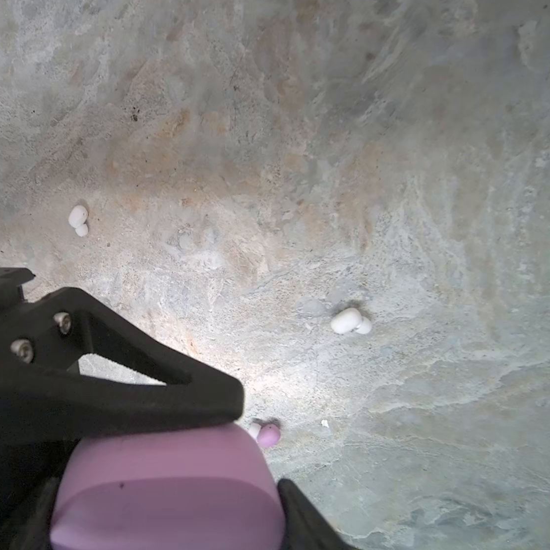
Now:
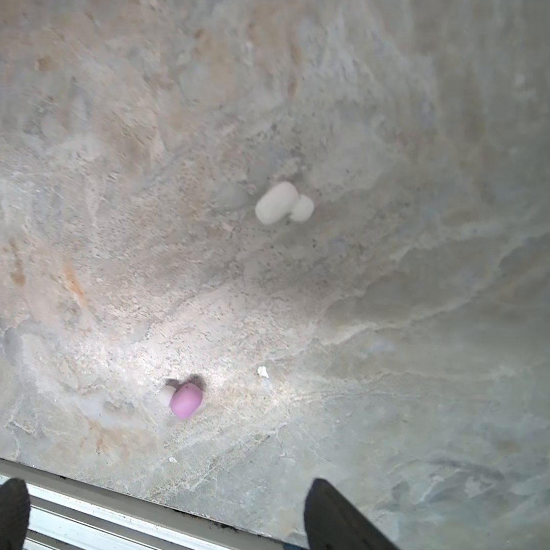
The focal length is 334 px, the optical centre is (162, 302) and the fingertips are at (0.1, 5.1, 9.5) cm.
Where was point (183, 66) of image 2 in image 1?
[287, 220]
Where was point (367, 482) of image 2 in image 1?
[393, 506]
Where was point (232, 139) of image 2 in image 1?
[318, 271]
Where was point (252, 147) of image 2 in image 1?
[331, 279]
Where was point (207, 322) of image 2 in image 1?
[287, 385]
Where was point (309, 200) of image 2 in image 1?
[369, 321]
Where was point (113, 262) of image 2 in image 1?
[222, 336]
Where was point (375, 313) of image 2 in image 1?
[409, 397]
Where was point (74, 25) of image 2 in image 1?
[210, 181]
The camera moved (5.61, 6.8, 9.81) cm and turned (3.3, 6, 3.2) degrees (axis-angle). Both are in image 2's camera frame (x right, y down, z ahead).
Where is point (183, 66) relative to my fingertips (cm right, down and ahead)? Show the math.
Match in image 1: (287, 220)
Lens distortion: small
With the camera's turn undone = (287, 220) rotated by (-3.3, -6, -3.2) degrees = (243, 237)
Parallax in y = 237 − 66 = 171 px
Pixels from centre = 237 − 302 = -65 px
Depth = (focal length × move down − pixels from centre × move ahead) / parallax = (334 × 6.8 − (-65) × 9.81) / 171 = (2271.2 − (-637.65)) / 171 = 2908.85 / 171 = 17.0 cm
Right of the camera ≈ 1.1 cm
Down from the camera ≈ -11.2 cm
Offset = (right, down, depth) − fingertips = (1.1, -11.2, 17.0) − (0.1, 5.1, 9.5) = (1.0, -16.3, 7.5) cm
Between the fingers? no
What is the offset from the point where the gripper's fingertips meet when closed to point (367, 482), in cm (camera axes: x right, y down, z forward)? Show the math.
Match in image 1: (393, 506)
Lens distortion: small, but non-square pixels can throw off triangulation
Depth ≈ 18.8 cm
Right of the camera ≈ 11.6 cm
Down from the camera ≈ 9.5 cm
Offset = (right, down, depth) − fingertips = (11.6, 9.5, 18.8) − (0.1, 5.1, 9.5) = (11.5, 4.4, 9.3) cm
Between the fingers? no
